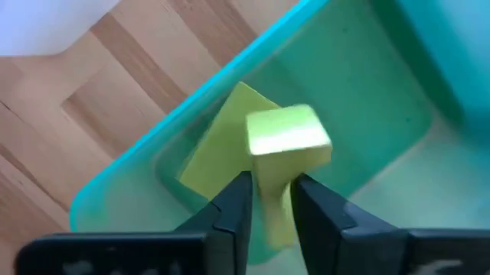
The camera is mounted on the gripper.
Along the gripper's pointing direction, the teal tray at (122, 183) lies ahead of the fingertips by 4.1 centimetres.
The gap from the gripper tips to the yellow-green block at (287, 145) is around 2.4 centimetres.
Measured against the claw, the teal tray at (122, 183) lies left.
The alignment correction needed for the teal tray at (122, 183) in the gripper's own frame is 9.1 centimetres left and 2.6 centimetres down.
